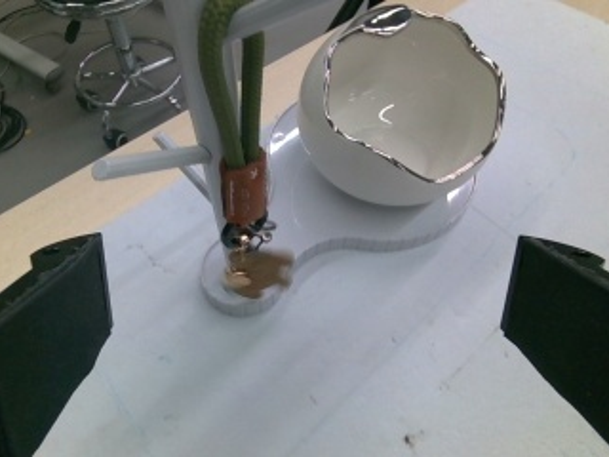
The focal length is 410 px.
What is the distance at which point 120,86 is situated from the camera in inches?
48.37

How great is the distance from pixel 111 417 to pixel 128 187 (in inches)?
7.45

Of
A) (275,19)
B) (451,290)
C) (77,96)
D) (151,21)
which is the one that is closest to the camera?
(275,19)

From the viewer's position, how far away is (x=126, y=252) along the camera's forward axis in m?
0.293

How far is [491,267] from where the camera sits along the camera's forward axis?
0.309 m

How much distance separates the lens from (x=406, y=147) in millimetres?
336

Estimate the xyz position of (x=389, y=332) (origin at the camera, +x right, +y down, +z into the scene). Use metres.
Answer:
(0.055, 0.068, 0.277)

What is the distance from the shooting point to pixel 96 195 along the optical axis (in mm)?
339

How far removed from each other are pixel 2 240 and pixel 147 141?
0.148m

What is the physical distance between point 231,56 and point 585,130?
1.255ft

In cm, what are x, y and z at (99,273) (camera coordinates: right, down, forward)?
(-4.3, 0.9, 8.3)

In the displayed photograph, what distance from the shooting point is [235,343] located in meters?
0.265

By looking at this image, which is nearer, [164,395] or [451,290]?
[164,395]

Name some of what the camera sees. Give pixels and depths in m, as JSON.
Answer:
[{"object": "white peg stand", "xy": [189, 58], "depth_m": 0.128}]

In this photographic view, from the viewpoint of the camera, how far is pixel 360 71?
307mm

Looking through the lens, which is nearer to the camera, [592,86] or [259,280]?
[259,280]

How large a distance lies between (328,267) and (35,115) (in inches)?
52.31

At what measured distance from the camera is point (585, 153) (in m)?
0.377
